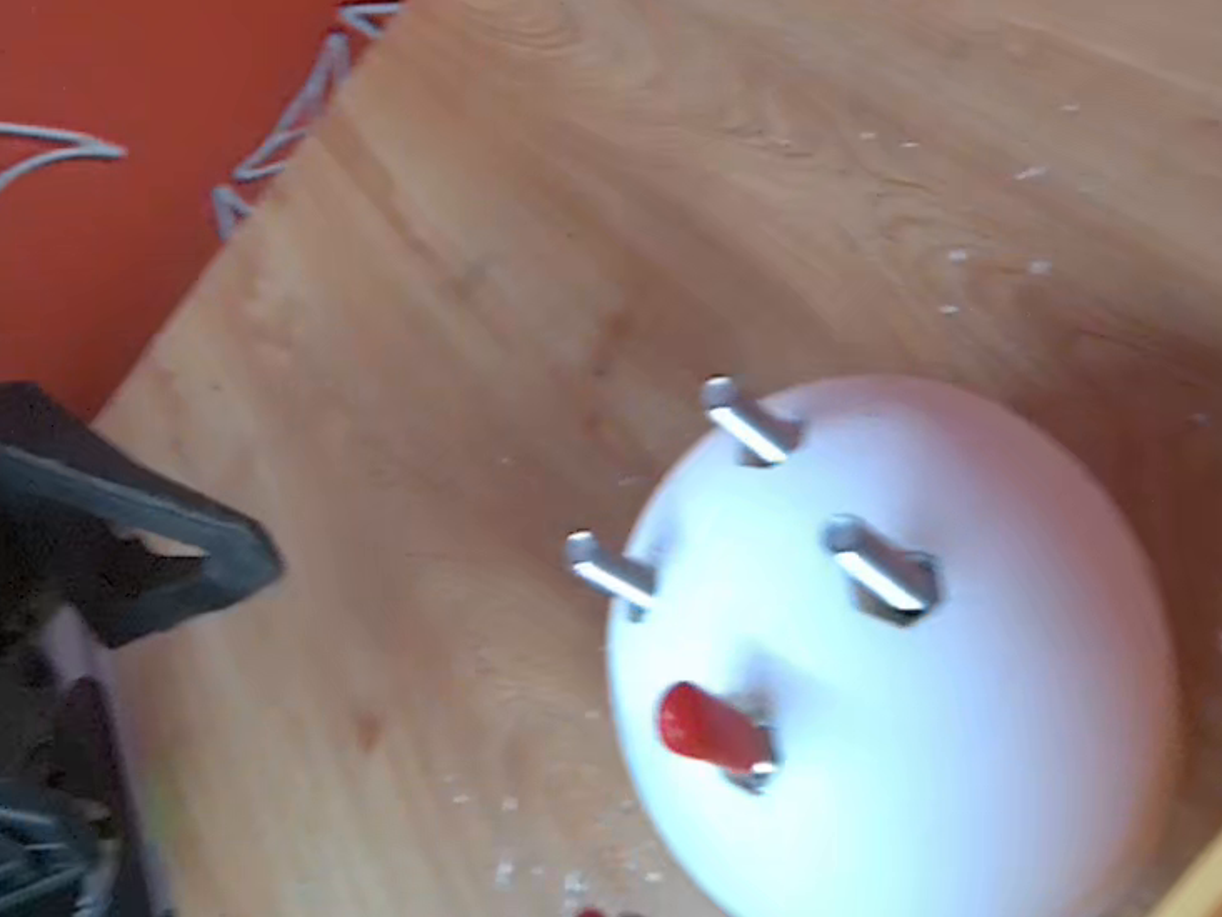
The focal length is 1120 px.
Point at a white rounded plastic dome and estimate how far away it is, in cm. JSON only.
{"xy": [952, 814], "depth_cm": 19.7}
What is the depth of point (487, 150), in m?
0.553
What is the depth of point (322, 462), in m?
0.529
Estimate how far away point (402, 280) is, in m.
0.552
